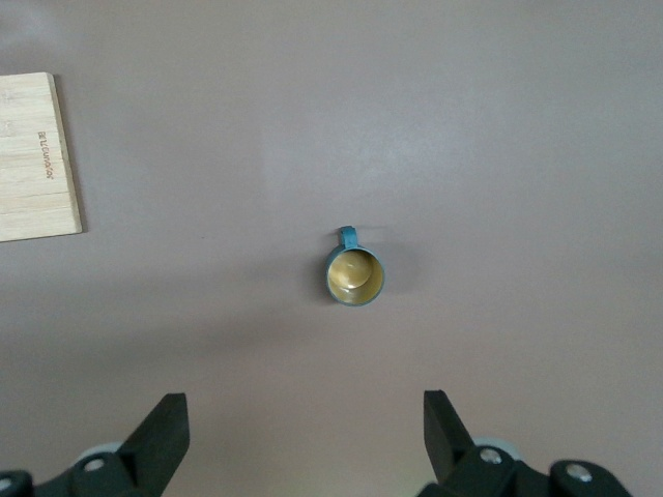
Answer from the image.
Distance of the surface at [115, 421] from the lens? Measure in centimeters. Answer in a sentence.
The camera's distance to the surface at [115, 421] comes out to 66.8 cm.

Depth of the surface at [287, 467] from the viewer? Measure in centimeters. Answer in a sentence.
The surface at [287, 467] sits 68.9 cm from the camera.

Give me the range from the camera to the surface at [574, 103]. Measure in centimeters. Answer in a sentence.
The z-distance from the camera to the surface at [574, 103] is 61.6 cm.

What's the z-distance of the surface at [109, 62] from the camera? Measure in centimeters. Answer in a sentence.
The image puts the surface at [109, 62] at a depth of 59.1 cm.

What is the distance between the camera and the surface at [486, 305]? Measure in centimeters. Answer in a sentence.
The surface at [486, 305] appears at a camera distance of 65.8 cm.

